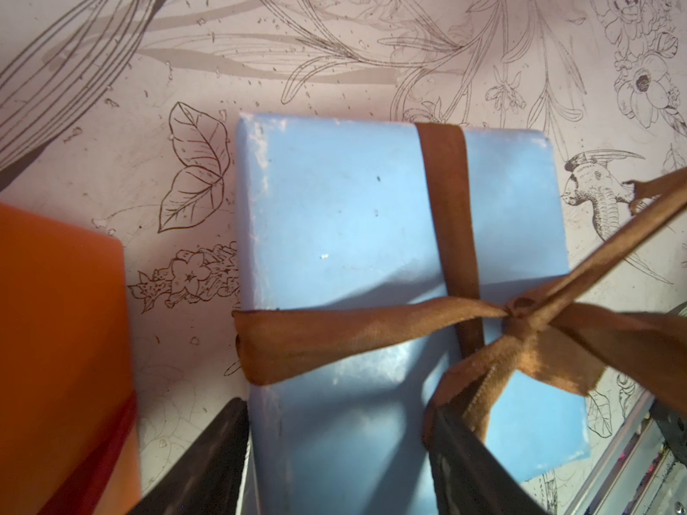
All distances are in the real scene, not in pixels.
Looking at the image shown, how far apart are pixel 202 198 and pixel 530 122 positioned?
254mm

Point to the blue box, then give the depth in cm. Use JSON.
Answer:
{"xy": [332, 215], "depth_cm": 9.2}

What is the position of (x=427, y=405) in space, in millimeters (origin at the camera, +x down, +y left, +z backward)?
(45, -27, -95)

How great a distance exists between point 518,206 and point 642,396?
0.847 ft

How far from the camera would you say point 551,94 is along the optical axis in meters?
0.25

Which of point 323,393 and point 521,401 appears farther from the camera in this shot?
point 521,401

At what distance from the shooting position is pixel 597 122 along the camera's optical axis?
263 millimetres

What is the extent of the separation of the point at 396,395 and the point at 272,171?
0.08m

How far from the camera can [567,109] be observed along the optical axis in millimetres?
252

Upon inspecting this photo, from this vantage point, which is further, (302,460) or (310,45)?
(310,45)

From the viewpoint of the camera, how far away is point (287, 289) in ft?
0.28

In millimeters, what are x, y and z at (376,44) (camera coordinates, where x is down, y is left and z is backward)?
(-137, -22, -196)

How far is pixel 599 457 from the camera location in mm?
227

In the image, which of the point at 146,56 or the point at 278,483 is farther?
the point at 146,56

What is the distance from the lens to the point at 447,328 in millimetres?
100

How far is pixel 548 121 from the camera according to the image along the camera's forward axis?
243mm

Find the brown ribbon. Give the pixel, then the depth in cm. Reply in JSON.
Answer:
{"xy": [443, 178], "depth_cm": 10.6}

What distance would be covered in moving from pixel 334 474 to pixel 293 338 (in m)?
0.04

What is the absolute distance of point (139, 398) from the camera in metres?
0.14
